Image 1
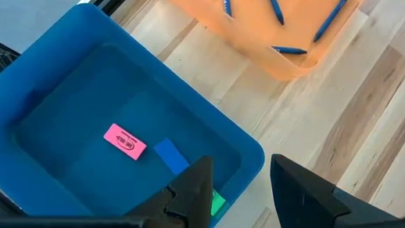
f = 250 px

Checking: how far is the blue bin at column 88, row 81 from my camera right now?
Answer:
31 cm
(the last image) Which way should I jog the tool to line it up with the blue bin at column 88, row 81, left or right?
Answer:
left
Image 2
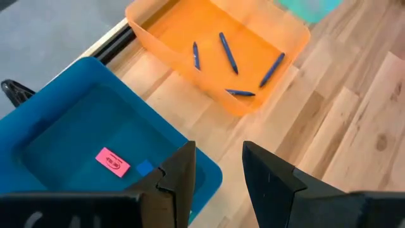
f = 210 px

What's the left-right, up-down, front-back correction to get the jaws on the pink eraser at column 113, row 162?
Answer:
left by 14 cm; down by 11 cm; forward by 16 cm
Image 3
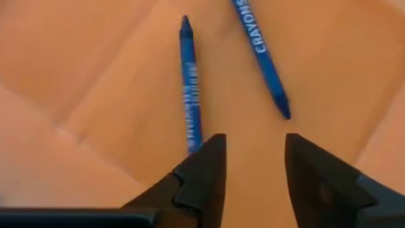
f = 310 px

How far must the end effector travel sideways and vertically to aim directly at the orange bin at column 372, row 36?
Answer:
right by 7 cm; up by 3 cm
